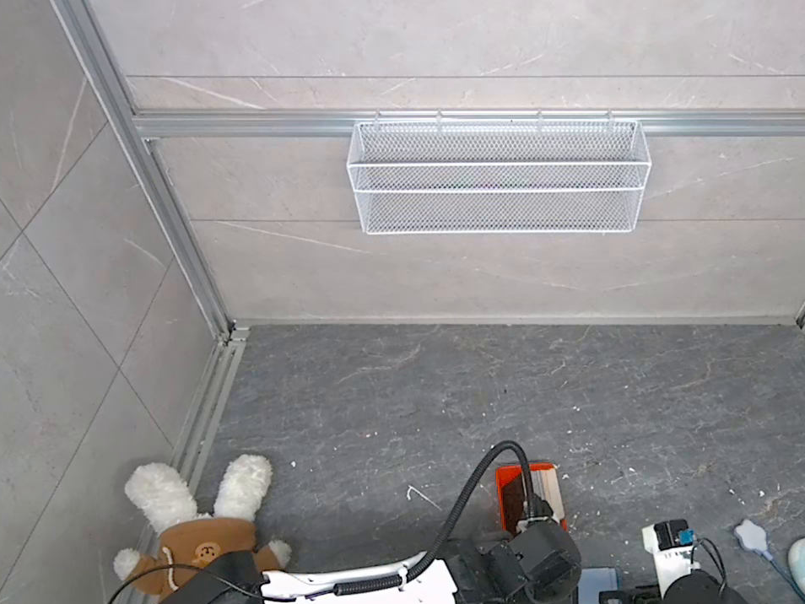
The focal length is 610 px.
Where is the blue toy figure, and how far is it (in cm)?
(751, 536), 93.1 cm
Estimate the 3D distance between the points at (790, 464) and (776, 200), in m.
0.45
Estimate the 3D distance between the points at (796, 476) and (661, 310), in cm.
41.5
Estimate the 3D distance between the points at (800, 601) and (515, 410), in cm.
52.4
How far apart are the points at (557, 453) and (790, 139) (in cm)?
62.8
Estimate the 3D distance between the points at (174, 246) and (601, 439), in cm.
82.1
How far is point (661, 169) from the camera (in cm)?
101.3
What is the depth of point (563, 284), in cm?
120.6
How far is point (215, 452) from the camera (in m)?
1.04
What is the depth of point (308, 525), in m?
0.96
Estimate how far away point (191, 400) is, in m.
1.18
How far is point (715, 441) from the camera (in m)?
1.06
